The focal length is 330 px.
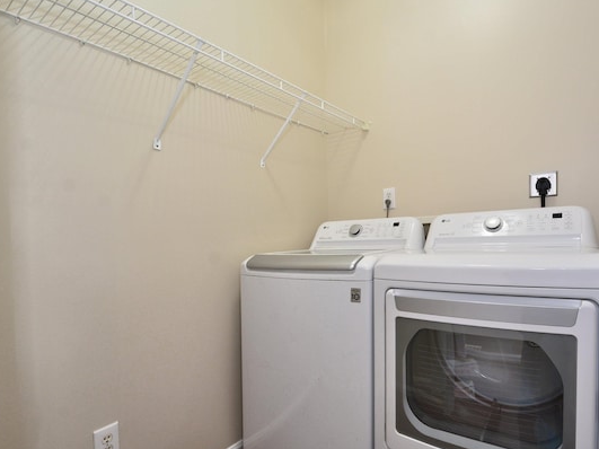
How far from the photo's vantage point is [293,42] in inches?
73.9

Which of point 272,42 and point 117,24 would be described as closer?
point 117,24

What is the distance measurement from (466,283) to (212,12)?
145cm

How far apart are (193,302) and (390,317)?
77cm

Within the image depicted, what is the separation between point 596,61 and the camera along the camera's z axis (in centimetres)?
131

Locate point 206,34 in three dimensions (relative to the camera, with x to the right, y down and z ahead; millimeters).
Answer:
(-387, -801, 1394)

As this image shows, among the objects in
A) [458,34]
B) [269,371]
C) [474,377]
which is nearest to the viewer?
[474,377]

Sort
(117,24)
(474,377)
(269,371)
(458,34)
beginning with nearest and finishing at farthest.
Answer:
(474,377) → (117,24) → (269,371) → (458,34)

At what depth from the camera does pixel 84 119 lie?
105 cm

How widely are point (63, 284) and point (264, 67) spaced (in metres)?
1.29

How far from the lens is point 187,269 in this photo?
1310mm

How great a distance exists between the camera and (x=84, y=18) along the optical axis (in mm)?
1031

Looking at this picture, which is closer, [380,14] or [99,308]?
[99,308]

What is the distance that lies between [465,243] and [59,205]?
142 cm

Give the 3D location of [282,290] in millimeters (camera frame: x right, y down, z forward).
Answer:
(-61, 248, 1252)

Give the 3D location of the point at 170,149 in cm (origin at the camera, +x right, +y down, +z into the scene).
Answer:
(-49, -29, 127)

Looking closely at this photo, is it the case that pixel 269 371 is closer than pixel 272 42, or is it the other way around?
pixel 269 371

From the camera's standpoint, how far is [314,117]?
1964 mm

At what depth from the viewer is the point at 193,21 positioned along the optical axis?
134 cm

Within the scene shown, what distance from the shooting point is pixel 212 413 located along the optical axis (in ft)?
4.57

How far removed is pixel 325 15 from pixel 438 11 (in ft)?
2.51

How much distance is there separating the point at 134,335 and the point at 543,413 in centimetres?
123

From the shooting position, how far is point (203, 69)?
53.3 inches
